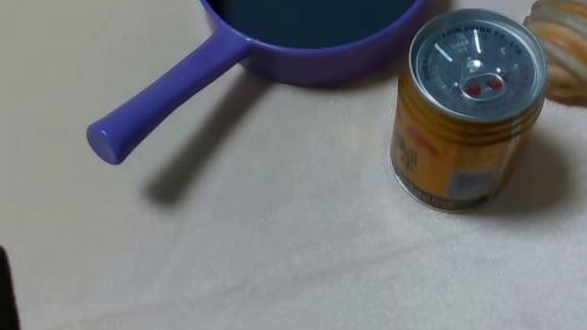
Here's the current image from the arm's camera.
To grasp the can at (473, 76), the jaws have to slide right.
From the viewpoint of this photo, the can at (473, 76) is thirty-three centimetres away.
